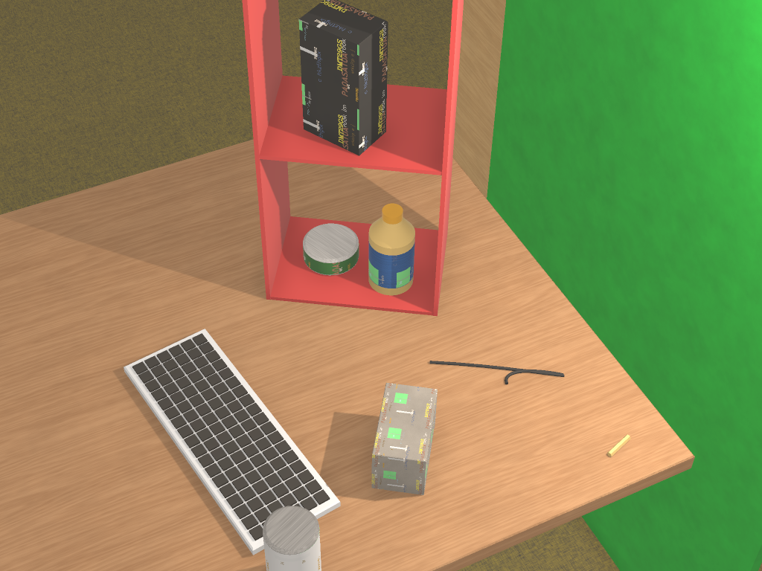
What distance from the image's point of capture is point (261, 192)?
5.631 feet

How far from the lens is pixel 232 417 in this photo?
5.577 ft

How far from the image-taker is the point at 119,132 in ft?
11.295

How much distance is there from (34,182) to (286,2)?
1043mm

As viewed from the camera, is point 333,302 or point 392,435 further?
point 333,302

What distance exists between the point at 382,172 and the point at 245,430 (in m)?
0.575

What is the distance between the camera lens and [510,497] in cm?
163.6

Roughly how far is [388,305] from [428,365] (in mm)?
123

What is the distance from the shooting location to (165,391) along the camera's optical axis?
1733 mm

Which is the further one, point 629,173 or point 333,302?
point 629,173

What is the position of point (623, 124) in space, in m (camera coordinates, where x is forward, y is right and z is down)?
(1.972, 0.381, -0.253)

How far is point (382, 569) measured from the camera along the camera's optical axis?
1561 mm

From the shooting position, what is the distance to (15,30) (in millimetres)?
3763

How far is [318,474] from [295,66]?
2209 millimetres

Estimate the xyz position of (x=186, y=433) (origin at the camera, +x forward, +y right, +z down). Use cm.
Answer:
(168.0, -26.0, 19.9)

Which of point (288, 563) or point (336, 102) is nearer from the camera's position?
point (288, 563)

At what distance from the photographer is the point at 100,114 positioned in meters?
3.495

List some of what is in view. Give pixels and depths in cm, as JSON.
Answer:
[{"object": "keyboard", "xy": [228, 436], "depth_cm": 167.9}, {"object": "box", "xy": [344, 74], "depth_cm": 158.9}]
